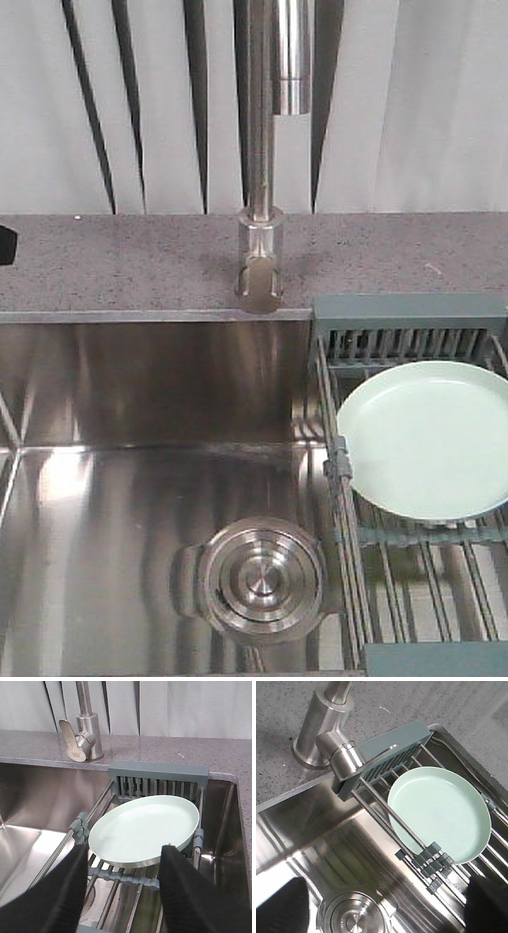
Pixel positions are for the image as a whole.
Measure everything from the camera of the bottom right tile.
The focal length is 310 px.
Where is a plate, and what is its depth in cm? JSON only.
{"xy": [440, 816], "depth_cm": 55.0}
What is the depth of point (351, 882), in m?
0.568
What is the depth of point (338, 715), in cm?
34.8
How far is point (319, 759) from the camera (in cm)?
38.8
